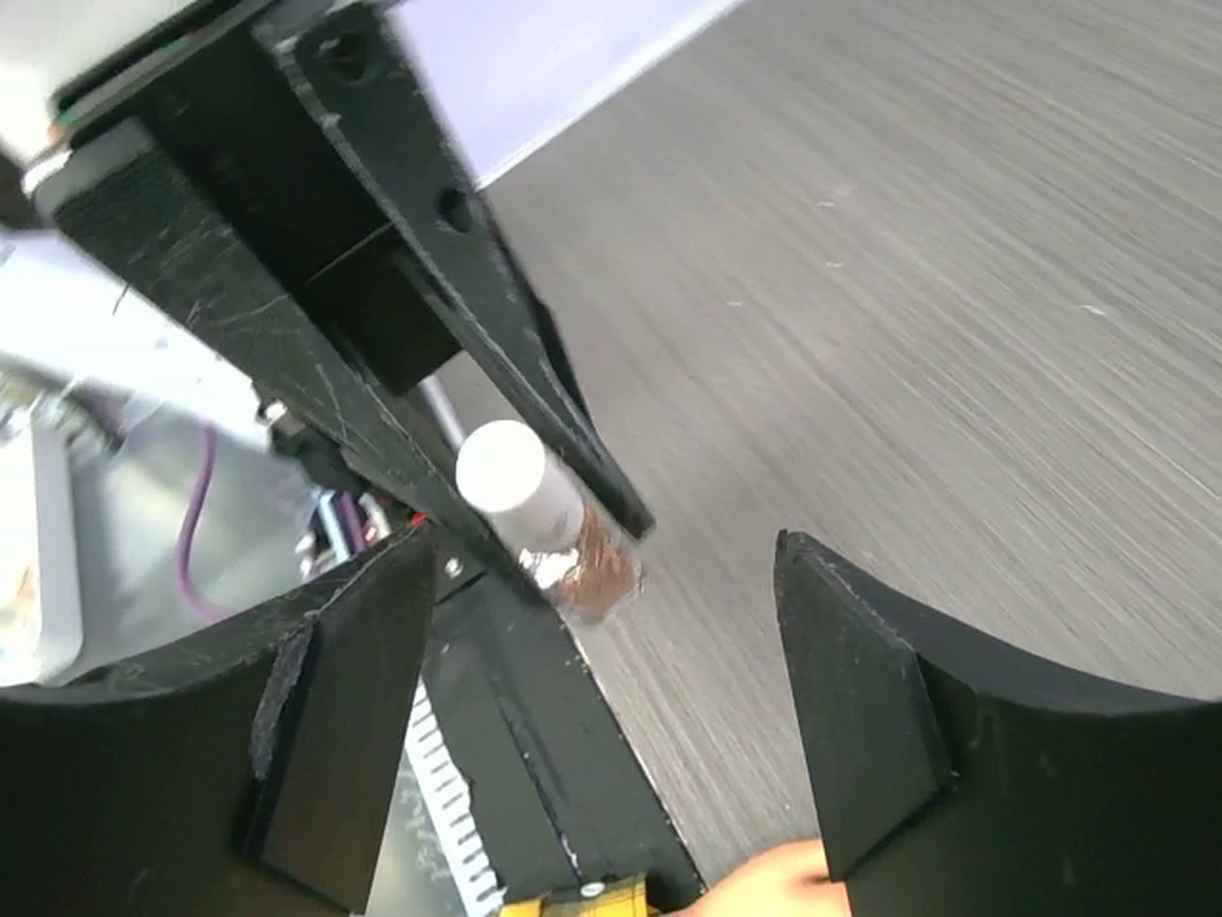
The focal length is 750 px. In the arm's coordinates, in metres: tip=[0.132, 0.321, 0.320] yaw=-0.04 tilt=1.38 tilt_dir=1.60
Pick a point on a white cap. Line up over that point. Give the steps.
White cap: at (506, 476)
Where the gripper would land: (599, 547)
Error right in the picture ≈ -0.004 m
Error up in the picture ≈ 0.002 m
Picture right, in the arm's axes = (cos(yaw), sin(yaw)) = (cos(-0.04), sin(-0.04)) = (0.999, -0.040)
Picture up, in the arm's axes = (-sin(yaw), cos(yaw)) = (0.040, 0.999)
Move = error right * picture right + error up * picture up = -0.004 * (0.999, -0.040) + 0.002 * (0.040, 0.999) = (-0.004, 0.002) m
New position = tip + move = (0.132, 0.321) + (-0.004, 0.002) = (0.128, 0.323) m
Distance to move = sqrt((-0.004)^2 + 0.002^2) = 0.004 m
Already lined up (within 0.02 m)? 0.004 < 0.02, so yes
